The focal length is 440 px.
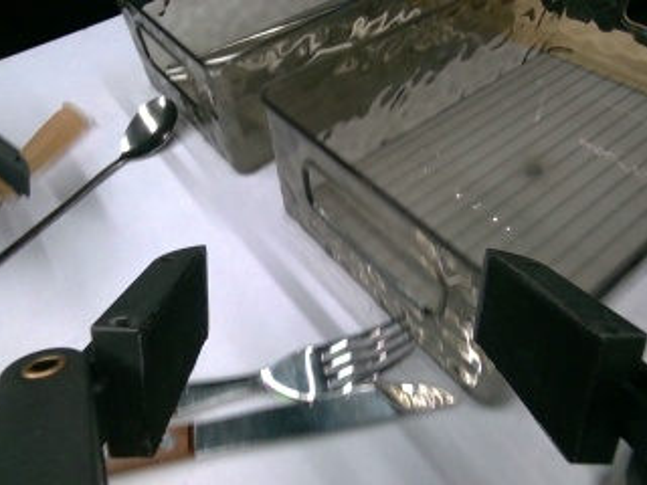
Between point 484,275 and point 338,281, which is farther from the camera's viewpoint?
point 338,281

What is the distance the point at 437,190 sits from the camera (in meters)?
0.255

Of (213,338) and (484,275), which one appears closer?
(484,275)

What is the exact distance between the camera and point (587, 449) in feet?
0.236

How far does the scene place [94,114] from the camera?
0.329m

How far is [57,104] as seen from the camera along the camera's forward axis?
0.341m

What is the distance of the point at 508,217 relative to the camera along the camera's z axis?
0.240 metres

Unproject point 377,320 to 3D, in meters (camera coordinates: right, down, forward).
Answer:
(0.025, 0.036, 0.208)

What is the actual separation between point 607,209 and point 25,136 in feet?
1.273

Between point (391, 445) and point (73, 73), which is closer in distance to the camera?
point (391, 445)

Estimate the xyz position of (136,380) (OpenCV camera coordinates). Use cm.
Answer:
(-2.9, 2.1, 6.6)

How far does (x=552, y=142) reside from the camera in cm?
27.3

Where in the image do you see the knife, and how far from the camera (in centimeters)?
(346, 411), 18.0 centimeters

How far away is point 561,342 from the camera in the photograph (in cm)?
7.5

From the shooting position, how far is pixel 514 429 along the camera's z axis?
0.177 metres

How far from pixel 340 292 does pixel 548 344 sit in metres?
0.144

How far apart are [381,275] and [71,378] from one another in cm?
14.7

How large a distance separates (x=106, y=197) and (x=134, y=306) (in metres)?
0.233
